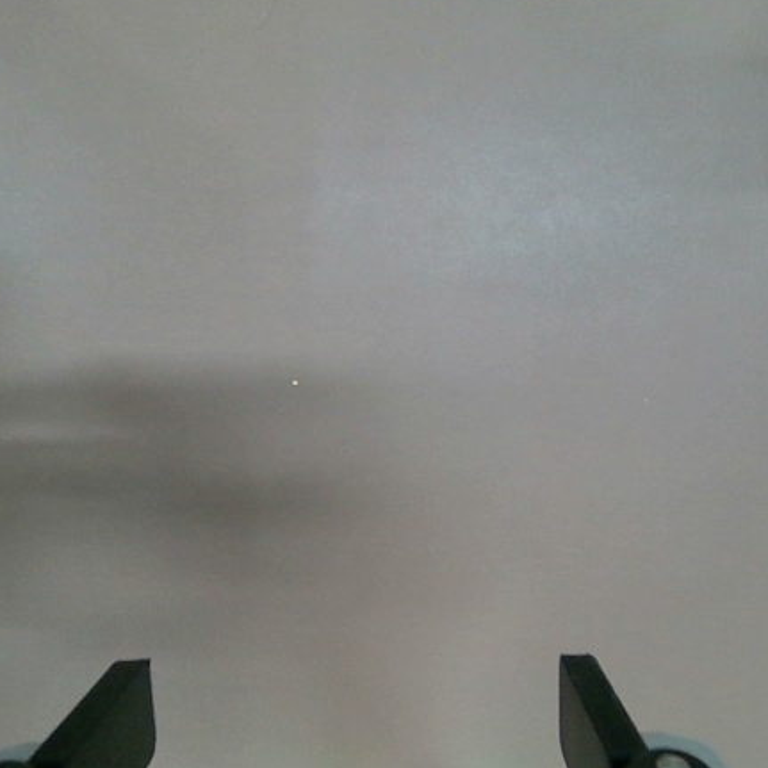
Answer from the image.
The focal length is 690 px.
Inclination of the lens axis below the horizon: 81 degrees
